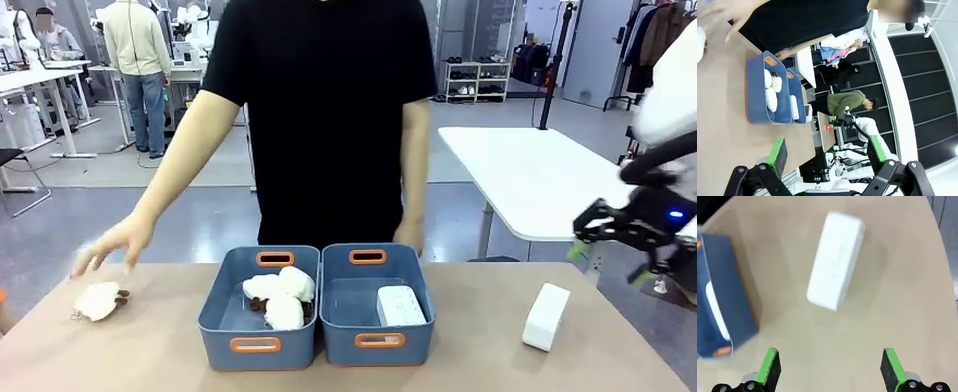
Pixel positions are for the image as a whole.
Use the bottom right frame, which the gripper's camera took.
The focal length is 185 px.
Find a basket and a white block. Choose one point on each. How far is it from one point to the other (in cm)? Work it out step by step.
Basket: at (732, 297), depth ≈ 36.2 cm
White block: at (836, 275), depth ≈ 24.9 cm
Difference in the image plane ≈ 21.4 cm
Depth difference = 36.2 − 24.9 = 11.3 cm
Distance = √(difference in the image plane² + depth difference²) = √(21.4² + 11.3²) = 24.2 cm
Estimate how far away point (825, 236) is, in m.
0.240
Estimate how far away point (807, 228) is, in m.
0.322
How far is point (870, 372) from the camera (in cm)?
34.5
